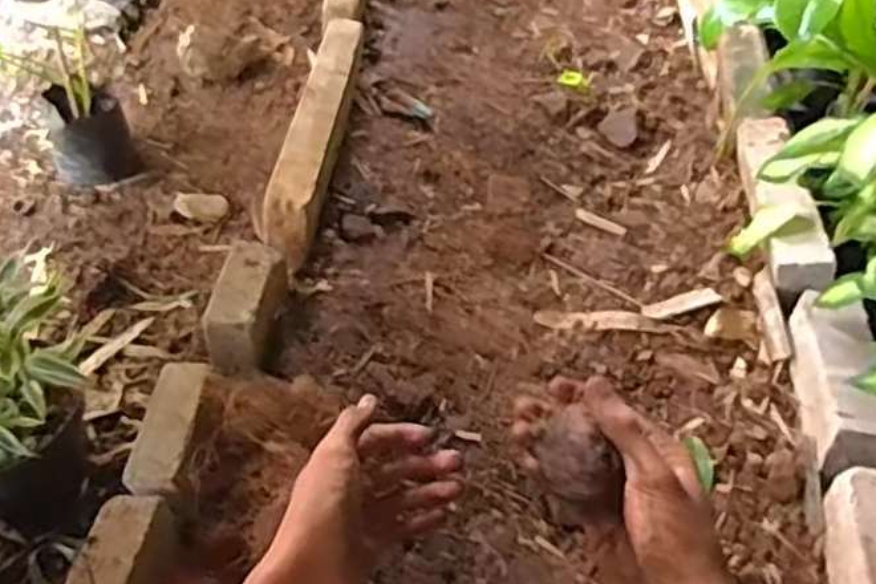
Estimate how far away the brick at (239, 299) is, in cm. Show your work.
Opposite edges: (263, 244), (223, 372)
Actual size ≈ 20.2 cm
Size in the image = √((263 - 223)² + (372 - 244)²) = 134 px
Focal length ≈ 860 px
Depth = focal length × actual size / size in the image = 860 × 20.2 / 134 = 129.6 cm
